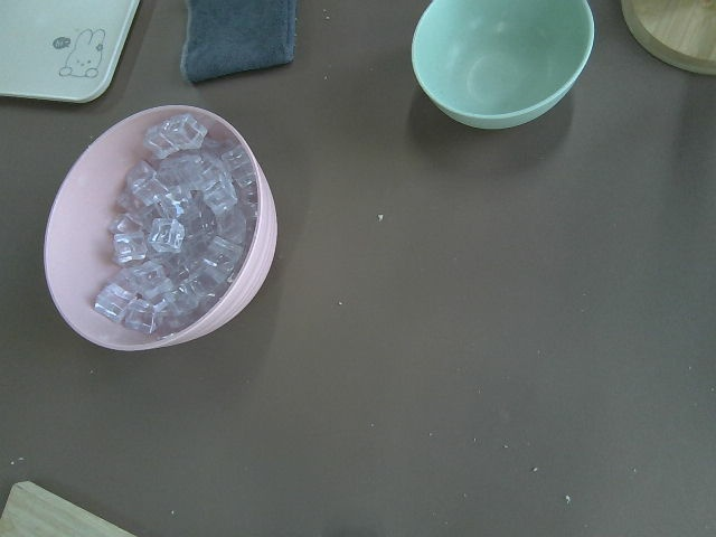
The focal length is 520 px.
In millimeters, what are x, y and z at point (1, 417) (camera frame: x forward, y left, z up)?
(515, 358, -151)

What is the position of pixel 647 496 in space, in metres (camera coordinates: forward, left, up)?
(0.344, -0.192, -0.153)

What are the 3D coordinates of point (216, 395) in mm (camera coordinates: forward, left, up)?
(454, 125, -113)

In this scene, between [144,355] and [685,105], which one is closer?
[685,105]

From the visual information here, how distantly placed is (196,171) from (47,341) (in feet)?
0.835

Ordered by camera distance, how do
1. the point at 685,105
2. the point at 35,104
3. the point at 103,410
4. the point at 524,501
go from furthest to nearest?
the point at 35,104, the point at 103,410, the point at 685,105, the point at 524,501

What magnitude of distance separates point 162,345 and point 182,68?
0.315 m

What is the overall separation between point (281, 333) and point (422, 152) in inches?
7.88

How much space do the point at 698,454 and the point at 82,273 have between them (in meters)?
0.490

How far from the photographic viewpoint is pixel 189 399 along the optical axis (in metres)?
0.460

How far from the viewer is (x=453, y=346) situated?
405 mm

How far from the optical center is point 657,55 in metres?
0.411

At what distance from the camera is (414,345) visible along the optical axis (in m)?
0.414

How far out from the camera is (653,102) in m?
0.405

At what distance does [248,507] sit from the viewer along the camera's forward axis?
16.57 inches

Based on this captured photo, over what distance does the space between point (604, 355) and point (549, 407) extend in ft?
0.179

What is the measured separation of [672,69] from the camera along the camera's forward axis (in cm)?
40.7

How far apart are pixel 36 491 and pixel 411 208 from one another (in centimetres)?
42.7

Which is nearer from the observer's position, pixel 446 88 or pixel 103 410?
pixel 446 88

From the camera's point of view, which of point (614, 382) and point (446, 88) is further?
point (446, 88)

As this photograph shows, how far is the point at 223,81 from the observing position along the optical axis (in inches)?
21.14

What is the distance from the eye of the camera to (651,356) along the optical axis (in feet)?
1.193

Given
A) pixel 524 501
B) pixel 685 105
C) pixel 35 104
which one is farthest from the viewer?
pixel 35 104
